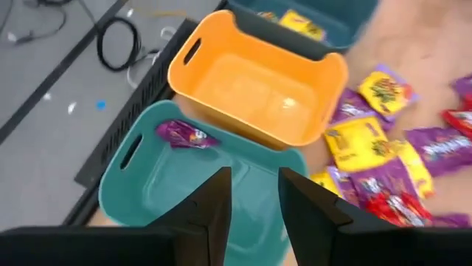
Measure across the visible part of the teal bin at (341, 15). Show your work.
Actual size ≈ 16.9 cm
Edges: (242, 29), (363, 29)
Size in pixels = 363 - 242 = 121 px
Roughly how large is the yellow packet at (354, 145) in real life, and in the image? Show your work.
Actual size ≈ 7.7 cm
Edges: (333, 155), (384, 133)
Size in pixels = sqrt((384 - 333)^2 + (155 - 133)^2) = 56 px
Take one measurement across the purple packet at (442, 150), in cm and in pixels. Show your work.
Actual size ≈ 6.3 cm
Edges: (434, 127), (449, 170)
Size in pixels = sqrt((449 - 434)^2 + (170 - 127)^2) = 46 px
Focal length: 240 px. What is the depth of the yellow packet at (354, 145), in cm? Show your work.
Distance = focal length * actual size / size in pixels = 240 * 7.7 / 56 = 33.0 cm
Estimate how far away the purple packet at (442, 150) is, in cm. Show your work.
Distance = focal length * actual size / size in pixels = 240 * 6.3 / 46 = 32.9 cm
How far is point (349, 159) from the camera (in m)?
0.322
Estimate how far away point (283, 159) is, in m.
0.289
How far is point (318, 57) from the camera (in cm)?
32.8
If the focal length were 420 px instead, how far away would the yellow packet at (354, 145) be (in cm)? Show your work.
Distance = focal length * actual size / size in pixels = 420 * 7.7 / 56 = 57.8 cm
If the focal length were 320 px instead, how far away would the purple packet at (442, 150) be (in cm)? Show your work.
Distance = focal length * actual size / size in pixels = 320 * 6.3 / 46 = 43.8 cm
